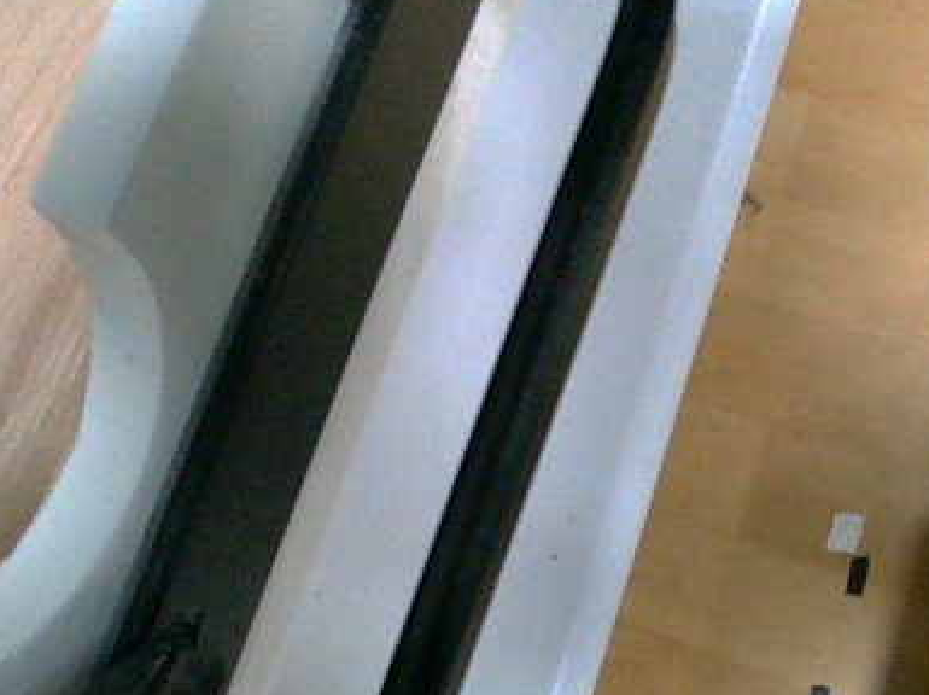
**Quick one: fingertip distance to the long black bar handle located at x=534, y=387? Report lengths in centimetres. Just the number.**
2.6

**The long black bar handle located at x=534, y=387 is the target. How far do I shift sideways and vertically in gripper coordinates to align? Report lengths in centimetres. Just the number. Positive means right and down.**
-0.5, -2.4

